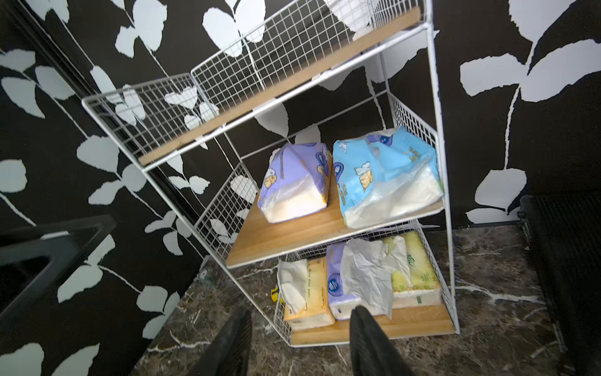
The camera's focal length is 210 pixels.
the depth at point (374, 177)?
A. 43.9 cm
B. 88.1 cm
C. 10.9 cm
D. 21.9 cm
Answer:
D. 21.9 cm
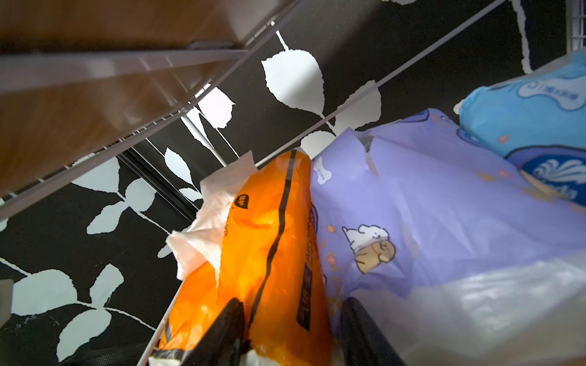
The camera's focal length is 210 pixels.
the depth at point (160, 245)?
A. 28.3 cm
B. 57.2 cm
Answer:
B. 57.2 cm
